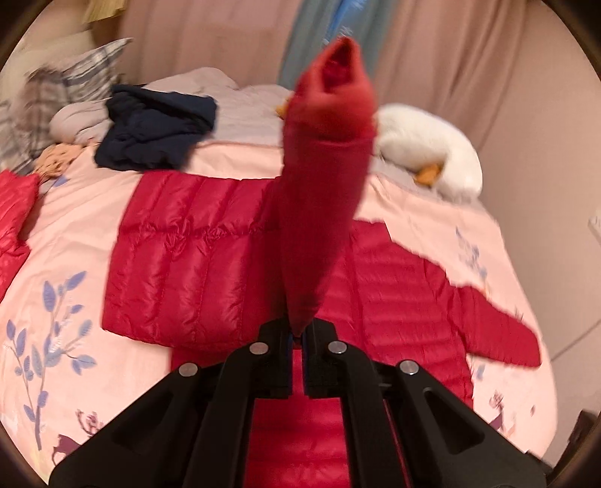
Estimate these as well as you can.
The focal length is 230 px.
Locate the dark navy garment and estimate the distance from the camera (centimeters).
[154, 131], 37.7 centimetres
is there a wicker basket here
no
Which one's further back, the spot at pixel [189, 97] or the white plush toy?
the white plush toy
